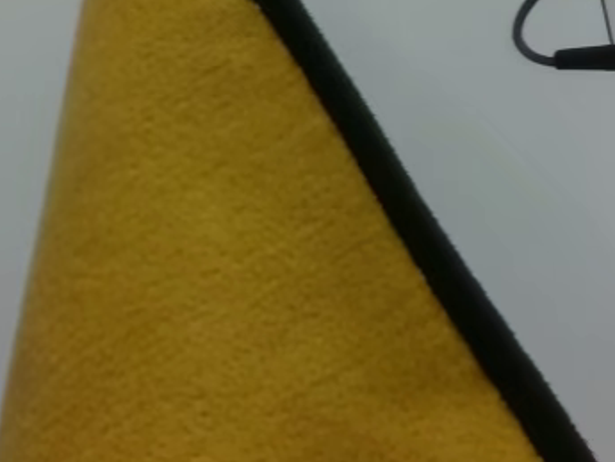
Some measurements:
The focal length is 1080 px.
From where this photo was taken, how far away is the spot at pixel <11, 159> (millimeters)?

About 521 millimeters from the camera.

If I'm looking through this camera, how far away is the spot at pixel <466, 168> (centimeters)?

It's about 75.0 centimeters away.

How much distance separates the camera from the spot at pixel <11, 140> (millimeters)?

523 millimeters.

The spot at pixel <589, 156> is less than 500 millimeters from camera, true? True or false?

false

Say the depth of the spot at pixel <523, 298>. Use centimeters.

The spot at pixel <523, 298> sits about 75.3 centimeters away.

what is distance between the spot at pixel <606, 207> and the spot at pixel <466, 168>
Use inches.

I'd say 6.0 inches.

